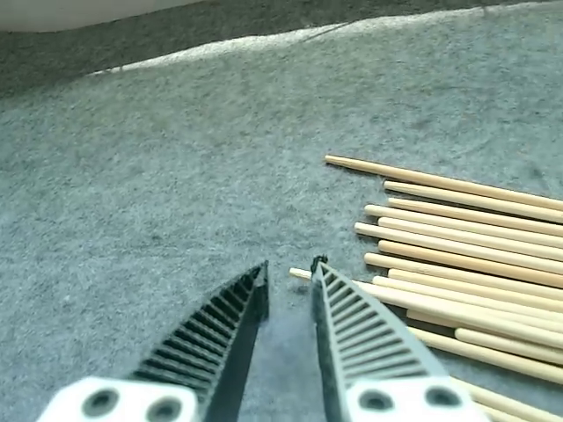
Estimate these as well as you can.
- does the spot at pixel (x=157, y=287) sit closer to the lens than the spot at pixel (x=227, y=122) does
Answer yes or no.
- Yes
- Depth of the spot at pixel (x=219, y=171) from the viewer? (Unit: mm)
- Roughly 261 millimetres
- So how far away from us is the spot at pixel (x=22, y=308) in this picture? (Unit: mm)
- Roughly 233 millimetres
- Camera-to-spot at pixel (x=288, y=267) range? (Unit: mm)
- Roughly 208 millimetres
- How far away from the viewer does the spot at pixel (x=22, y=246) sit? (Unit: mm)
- Roughly 263 millimetres
